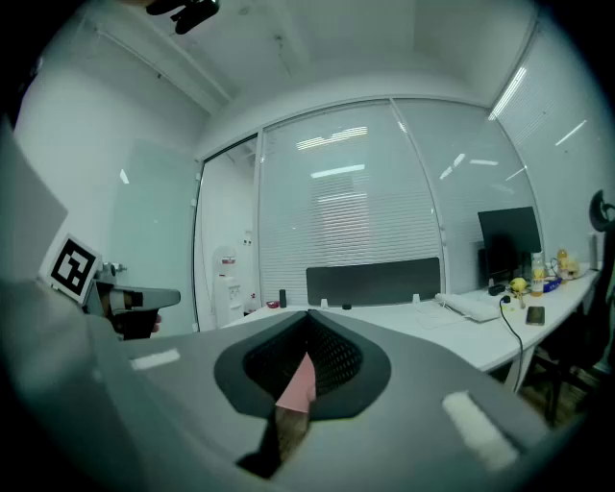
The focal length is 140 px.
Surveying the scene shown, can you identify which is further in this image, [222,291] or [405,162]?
[222,291]

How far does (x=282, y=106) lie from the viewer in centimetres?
115.9

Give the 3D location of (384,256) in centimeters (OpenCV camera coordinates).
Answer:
(45.2, 9.0, 78.5)

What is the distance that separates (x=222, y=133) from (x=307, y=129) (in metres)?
1.152

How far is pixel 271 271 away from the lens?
1003 millimetres

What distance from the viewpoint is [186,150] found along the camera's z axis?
1390 mm

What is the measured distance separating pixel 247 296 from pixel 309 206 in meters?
2.090

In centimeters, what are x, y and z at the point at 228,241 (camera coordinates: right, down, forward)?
(-124.2, 1.6, 213.3)

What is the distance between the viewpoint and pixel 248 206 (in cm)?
260.0

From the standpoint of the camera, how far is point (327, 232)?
909 mm

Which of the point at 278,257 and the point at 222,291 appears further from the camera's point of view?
the point at 222,291

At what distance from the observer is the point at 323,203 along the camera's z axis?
3.072 feet

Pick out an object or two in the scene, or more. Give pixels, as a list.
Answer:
- mat (300, 380)

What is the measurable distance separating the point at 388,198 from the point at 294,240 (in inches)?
26.00

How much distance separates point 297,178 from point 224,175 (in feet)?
5.953

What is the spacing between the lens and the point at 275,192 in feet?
3.490

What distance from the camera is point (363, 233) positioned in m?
0.837

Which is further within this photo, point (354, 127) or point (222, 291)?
point (222, 291)
